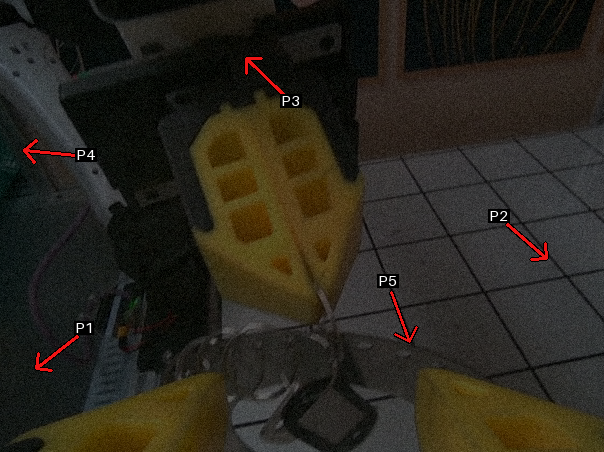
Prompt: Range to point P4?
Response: 675 mm.

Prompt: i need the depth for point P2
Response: 507 mm.

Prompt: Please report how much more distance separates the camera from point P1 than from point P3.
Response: 324 mm.

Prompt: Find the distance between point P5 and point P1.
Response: 400 mm.

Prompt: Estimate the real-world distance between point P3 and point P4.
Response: 687 mm.

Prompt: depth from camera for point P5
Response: 439 mm.

